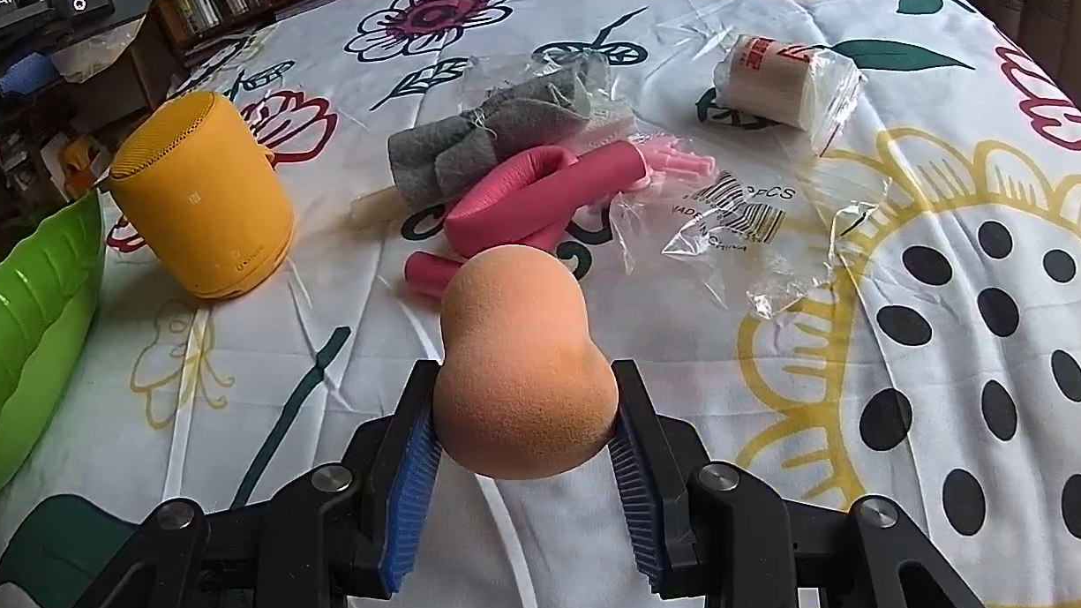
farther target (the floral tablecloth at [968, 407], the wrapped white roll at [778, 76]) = The wrapped white roll
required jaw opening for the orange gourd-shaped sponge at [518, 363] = 33mm
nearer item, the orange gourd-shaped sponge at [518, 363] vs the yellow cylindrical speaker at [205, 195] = The orange gourd-shaped sponge
